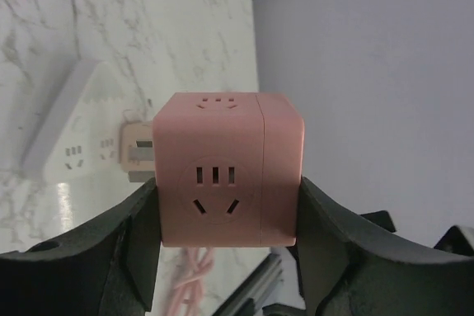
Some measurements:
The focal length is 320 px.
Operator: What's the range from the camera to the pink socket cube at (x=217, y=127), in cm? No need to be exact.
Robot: 12 centimeters
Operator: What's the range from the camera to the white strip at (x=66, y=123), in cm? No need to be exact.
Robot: 30 centimeters
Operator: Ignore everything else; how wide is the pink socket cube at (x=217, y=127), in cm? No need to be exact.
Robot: 6 centimeters
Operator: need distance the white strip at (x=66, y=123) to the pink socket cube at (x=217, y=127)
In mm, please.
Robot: 237 millimeters
